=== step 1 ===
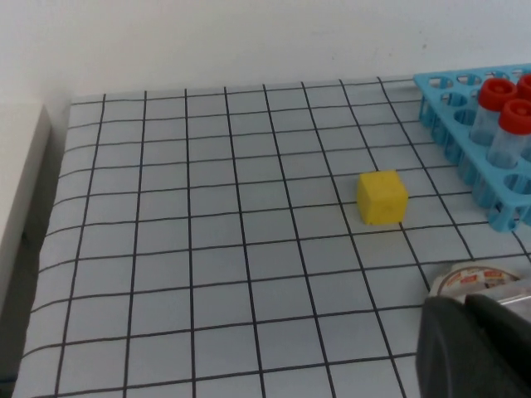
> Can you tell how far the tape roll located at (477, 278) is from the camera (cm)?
44.2
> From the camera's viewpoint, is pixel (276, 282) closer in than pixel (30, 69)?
Yes
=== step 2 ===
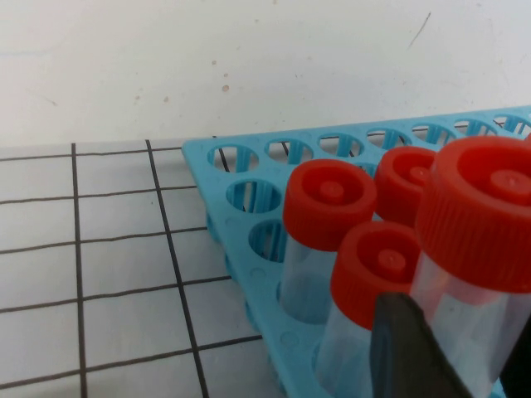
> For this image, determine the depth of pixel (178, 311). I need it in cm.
28.0
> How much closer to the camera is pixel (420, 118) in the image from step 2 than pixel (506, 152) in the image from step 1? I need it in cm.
10.7
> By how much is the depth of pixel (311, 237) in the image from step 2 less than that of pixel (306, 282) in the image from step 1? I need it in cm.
28.4
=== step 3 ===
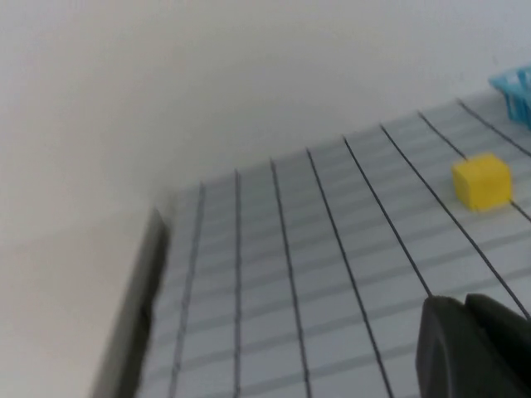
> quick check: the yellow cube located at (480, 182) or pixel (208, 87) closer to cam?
yellow cube located at (480, 182)
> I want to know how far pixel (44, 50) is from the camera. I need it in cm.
61.7
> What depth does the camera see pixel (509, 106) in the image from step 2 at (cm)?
46.2
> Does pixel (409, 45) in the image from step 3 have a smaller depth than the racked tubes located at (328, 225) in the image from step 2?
No
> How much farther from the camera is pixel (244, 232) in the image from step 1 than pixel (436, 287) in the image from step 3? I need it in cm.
9.9
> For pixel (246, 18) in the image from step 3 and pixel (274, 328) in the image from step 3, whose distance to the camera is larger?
pixel (246, 18) in the image from step 3
